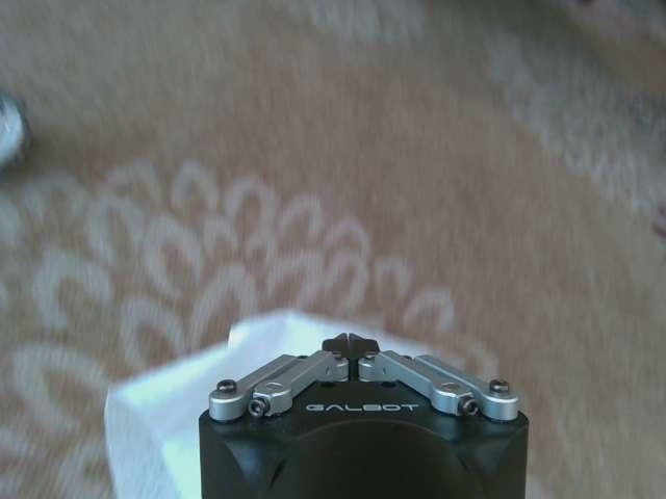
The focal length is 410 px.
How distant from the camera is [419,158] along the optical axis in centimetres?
43.3

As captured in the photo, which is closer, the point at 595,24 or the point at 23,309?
the point at 23,309

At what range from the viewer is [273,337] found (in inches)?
9.78

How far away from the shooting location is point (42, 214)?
0.842 feet

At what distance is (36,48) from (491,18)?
743 millimetres

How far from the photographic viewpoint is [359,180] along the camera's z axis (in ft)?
1.250

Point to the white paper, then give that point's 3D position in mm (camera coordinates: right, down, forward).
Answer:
(157, 417), at (-82, 79, 194)

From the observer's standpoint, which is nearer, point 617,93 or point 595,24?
point 617,93

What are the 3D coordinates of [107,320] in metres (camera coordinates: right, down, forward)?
(-0.129, 0.040, 0.236)

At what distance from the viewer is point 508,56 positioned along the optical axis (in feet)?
2.229

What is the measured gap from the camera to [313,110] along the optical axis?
0.415 metres

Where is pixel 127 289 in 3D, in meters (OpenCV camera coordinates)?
(-0.124, 0.023, 0.250)

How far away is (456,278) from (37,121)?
350 mm

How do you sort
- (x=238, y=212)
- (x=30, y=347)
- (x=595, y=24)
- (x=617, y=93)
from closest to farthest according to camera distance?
(x=30, y=347) < (x=238, y=212) < (x=617, y=93) < (x=595, y=24)

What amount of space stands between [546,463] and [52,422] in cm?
31.0

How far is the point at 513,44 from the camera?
720 mm

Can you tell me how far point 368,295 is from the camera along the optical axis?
1.023 feet

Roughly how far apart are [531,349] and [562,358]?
33 millimetres
